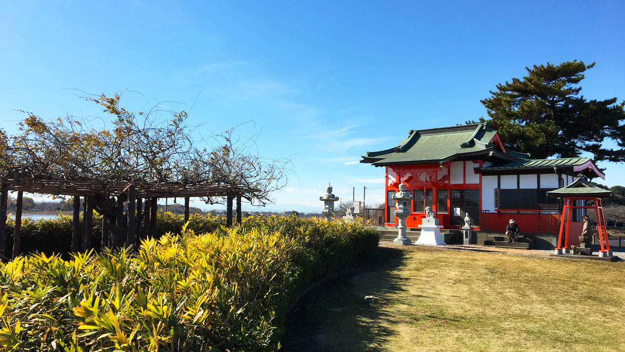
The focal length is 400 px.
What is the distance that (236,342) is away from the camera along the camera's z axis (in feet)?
10.2

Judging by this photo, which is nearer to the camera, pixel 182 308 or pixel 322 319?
pixel 182 308

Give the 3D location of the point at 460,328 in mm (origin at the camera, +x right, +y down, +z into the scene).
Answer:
(2305, 2374, 6172)

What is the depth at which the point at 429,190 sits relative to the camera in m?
21.5

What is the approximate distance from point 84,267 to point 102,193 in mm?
6661

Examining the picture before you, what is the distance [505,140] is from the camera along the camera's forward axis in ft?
87.4

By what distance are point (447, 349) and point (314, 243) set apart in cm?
363

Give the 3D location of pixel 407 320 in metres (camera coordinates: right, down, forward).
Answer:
(1.57, 2.39, 6.56)

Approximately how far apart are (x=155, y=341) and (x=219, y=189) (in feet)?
26.1

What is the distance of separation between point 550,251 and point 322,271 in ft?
38.0

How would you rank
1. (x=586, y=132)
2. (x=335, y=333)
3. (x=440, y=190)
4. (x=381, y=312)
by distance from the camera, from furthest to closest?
(x=586, y=132)
(x=440, y=190)
(x=381, y=312)
(x=335, y=333)

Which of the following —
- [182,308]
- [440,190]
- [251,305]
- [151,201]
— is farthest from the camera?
[440,190]

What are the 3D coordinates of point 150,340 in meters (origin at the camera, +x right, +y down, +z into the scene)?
(-1.01, 1.02, 2.47)

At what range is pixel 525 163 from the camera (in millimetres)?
19219

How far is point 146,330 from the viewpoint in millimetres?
2561

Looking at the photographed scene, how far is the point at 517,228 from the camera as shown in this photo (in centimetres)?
1727

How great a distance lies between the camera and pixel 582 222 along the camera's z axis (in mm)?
15266

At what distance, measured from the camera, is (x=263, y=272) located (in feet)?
15.2

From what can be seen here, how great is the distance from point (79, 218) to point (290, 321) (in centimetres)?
718

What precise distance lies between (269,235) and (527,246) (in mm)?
14304

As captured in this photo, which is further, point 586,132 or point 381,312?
point 586,132

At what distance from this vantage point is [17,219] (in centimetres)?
921

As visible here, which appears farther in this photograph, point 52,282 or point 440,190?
point 440,190
